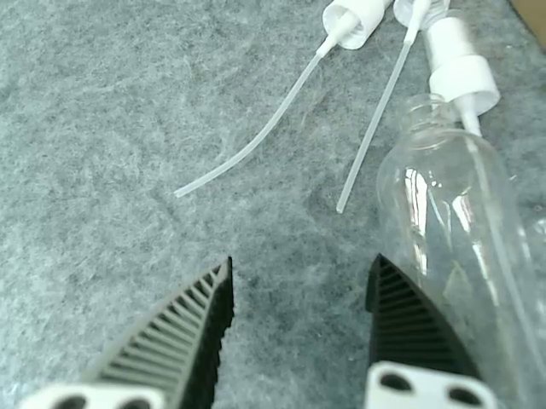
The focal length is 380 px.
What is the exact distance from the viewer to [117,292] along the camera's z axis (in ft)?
0.536

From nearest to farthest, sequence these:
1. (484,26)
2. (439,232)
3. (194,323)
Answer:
(194,323) < (439,232) < (484,26)

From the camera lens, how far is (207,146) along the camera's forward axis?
6.94 inches

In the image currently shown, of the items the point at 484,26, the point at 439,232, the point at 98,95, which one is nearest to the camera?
the point at 439,232

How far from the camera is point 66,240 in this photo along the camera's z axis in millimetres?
175

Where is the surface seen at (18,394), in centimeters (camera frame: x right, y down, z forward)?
(-10.5, 7.8, 15.8)

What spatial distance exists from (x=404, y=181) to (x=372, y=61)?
6.0 cm

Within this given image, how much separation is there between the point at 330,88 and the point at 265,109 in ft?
0.101

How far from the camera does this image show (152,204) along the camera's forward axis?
17.2cm

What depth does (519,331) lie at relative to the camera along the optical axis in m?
0.131

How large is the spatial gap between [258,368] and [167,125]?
0.380ft

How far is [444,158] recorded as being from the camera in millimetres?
149

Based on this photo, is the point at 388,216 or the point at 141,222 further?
the point at 141,222

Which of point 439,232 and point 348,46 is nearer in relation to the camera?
point 439,232

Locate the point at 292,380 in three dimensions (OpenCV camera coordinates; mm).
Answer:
(7, 64, 141)

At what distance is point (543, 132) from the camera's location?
149mm

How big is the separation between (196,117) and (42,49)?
0.108 m

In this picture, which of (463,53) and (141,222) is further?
(141,222)

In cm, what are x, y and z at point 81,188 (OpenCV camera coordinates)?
(-8.9, -0.8, 18.2)

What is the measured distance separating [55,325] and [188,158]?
9.1 cm

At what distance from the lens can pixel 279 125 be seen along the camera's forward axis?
173 millimetres

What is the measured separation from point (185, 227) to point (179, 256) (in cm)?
1.2

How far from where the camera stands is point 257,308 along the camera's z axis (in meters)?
0.151
